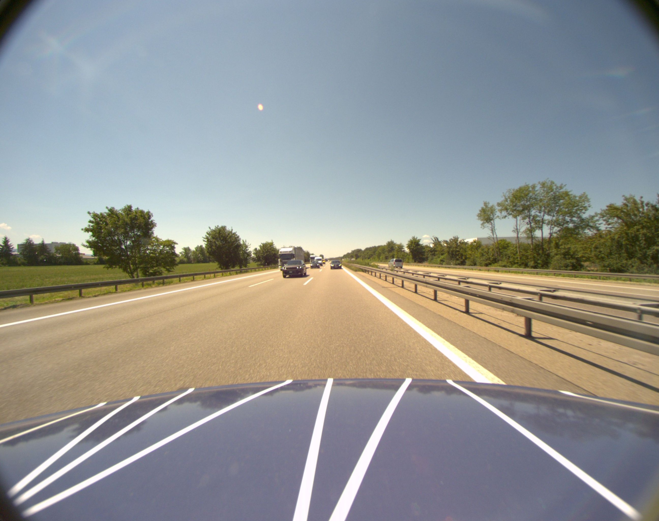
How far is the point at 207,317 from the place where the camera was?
7.21 metres

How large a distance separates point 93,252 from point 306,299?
2273cm

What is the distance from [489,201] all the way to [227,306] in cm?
4256

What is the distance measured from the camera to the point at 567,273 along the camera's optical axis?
24.3 meters

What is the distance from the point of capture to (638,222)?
19470 mm

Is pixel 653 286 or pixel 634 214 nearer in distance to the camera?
pixel 653 286

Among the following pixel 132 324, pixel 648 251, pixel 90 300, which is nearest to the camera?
pixel 132 324

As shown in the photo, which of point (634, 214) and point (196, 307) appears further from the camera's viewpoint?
point (634, 214)

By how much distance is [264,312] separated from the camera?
758cm

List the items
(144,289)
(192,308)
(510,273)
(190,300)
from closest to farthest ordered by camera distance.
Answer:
(192,308) < (190,300) < (144,289) < (510,273)

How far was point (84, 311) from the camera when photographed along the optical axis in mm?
8952

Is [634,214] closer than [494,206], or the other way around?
[634,214]

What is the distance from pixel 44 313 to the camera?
871 cm

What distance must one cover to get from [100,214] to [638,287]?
1621 inches

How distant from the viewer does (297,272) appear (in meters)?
21.1

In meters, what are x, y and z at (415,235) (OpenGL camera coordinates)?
(27.07, 8.89, -74.06)

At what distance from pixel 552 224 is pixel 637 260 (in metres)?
11.6

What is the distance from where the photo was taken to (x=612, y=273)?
2120 cm

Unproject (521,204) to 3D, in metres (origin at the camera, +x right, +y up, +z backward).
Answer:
(24.42, 7.44, -29.63)

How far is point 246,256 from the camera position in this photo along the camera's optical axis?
45400mm

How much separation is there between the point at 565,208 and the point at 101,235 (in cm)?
4739

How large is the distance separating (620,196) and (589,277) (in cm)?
804

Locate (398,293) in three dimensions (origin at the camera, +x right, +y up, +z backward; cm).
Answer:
(313, -140, -1065)
